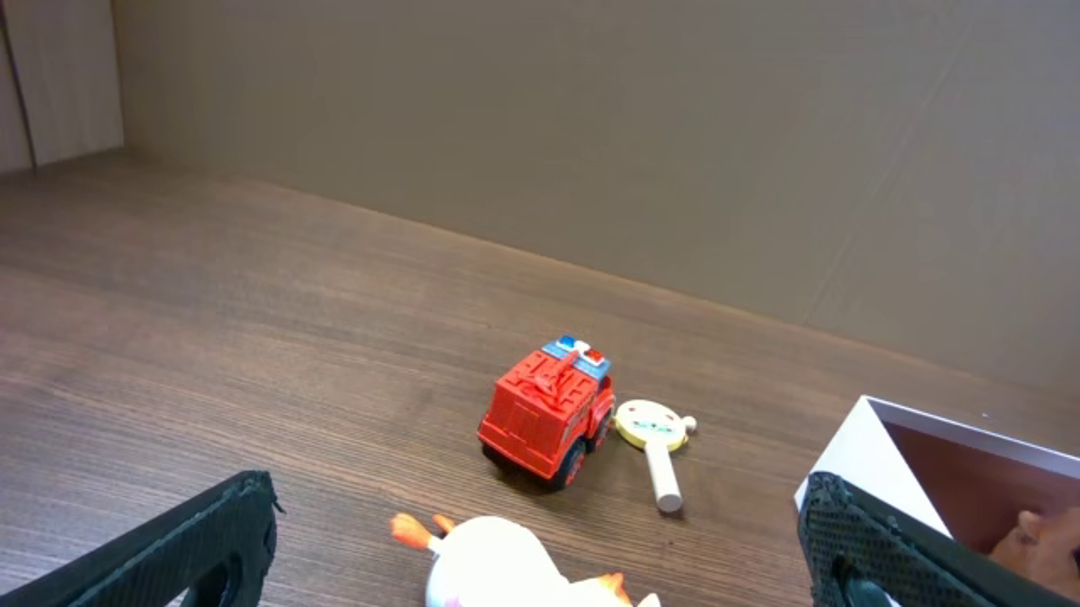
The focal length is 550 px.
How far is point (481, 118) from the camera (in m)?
0.567
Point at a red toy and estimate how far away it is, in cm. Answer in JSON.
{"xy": [552, 402], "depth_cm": 29.8}
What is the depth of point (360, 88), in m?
0.569
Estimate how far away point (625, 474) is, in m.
0.357
